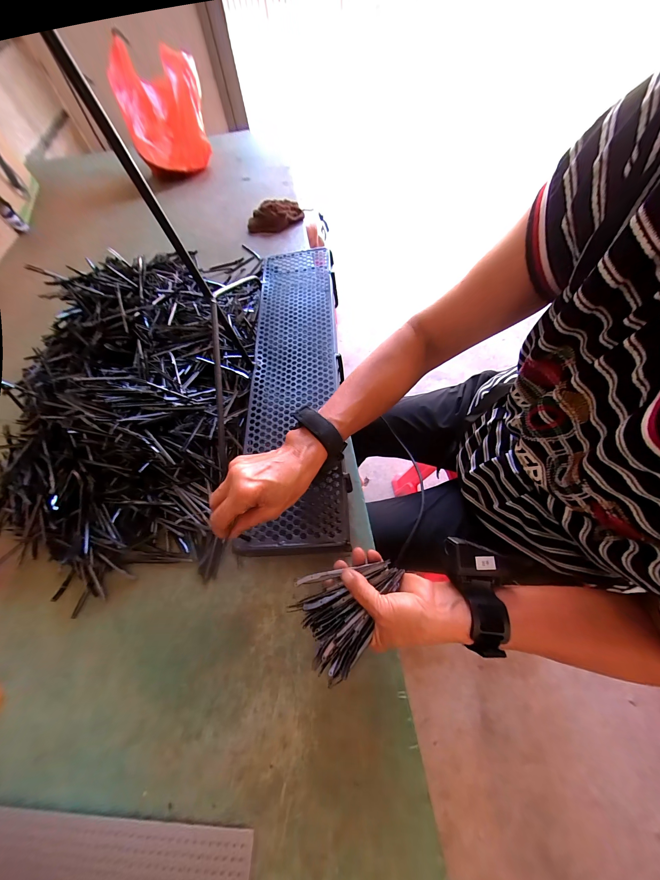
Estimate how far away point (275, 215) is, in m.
0.723
